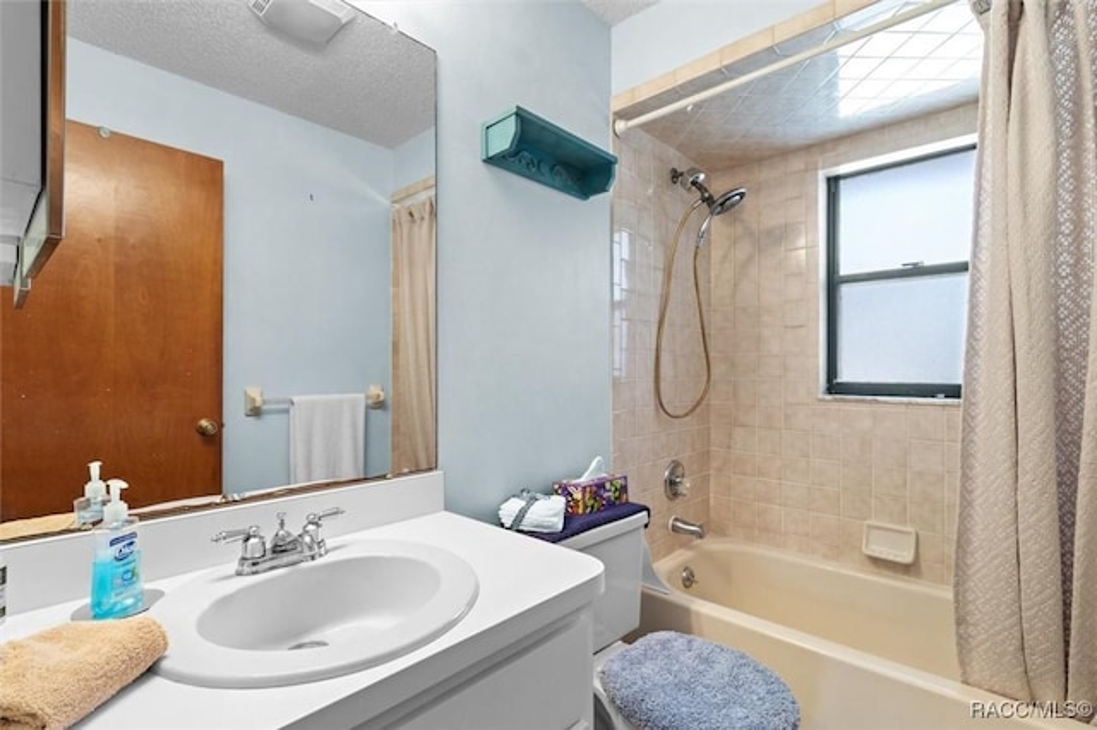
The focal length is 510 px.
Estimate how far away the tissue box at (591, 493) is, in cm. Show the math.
Opposite edges: (554, 492), (628, 483)
Physical span ≈ 21.4 cm
Span in pixels = √((628 - 554)² + (492 - 483)²) = 75 px
Distance from the camera = focal length × physical span / span in pixels = 510 × 21.4 / 75 = 145.5 cm
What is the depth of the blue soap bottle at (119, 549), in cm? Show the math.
Opposite edges: (110, 479), (119, 618)
Physical span ≈ 19.5 cm
Span in pixels = √((119 - 110)² + (618 - 479)²) = 139 px
Distance from the camera = focal length × physical span / span in pixels = 510 × 19.5 / 139 = 71.5 cm
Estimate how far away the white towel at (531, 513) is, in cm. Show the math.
Opposite edges: (498, 512), (565, 513)
Physical span ≈ 16.9 cm
Span in pixels = √((565 - 498)² + (513 - 512)²) = 67 px
Distance from the camera = focal length × physical span / span in pixels = 510 × 16.9 / 67 = 128.6 cm
